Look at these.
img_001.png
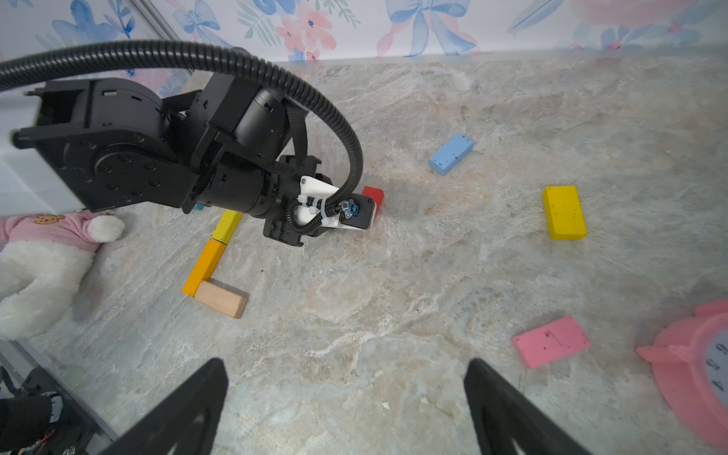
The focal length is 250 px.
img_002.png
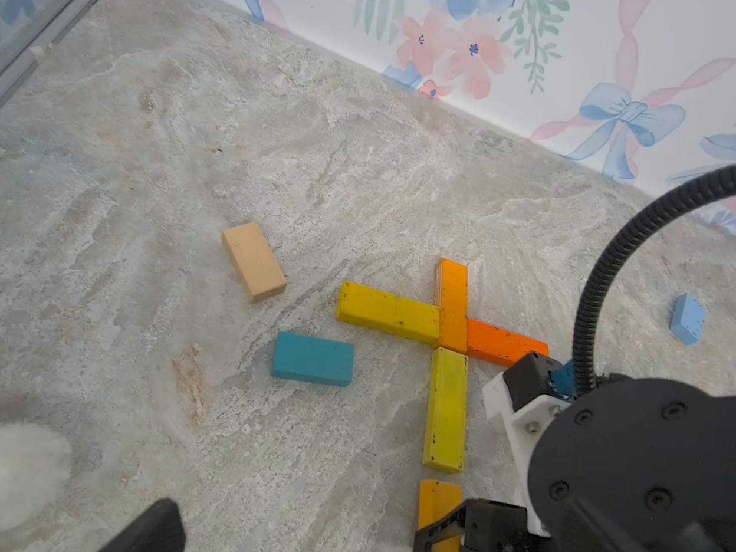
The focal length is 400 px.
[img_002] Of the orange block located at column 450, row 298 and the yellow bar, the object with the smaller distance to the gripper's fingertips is the yellow bar.
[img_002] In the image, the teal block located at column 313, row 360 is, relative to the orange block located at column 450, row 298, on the left.
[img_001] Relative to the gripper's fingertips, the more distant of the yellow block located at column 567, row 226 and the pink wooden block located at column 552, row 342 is the yellow block.
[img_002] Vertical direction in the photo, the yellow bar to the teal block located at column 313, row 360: up.
